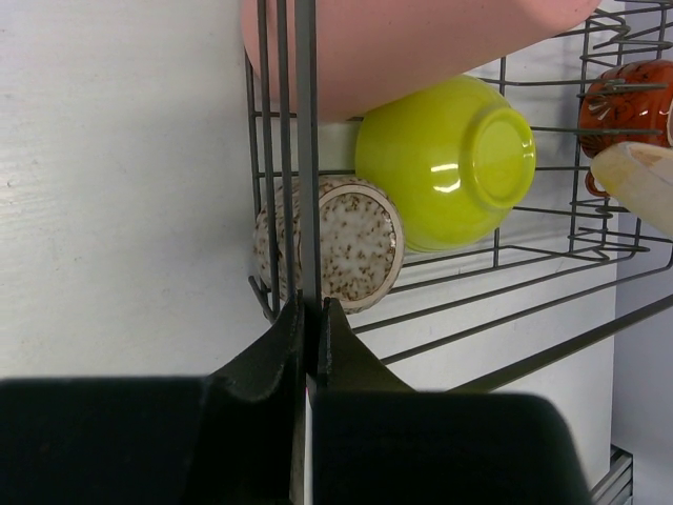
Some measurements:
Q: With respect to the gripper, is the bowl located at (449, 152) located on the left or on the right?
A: right
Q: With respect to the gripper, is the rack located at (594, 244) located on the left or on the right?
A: right
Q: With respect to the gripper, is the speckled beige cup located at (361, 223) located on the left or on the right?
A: right
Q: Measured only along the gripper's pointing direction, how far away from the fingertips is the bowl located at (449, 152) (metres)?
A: 0.092 m
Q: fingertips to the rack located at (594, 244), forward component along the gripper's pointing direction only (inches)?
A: 8.3 in
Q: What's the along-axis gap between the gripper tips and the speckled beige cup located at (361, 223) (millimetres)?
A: 55 mm
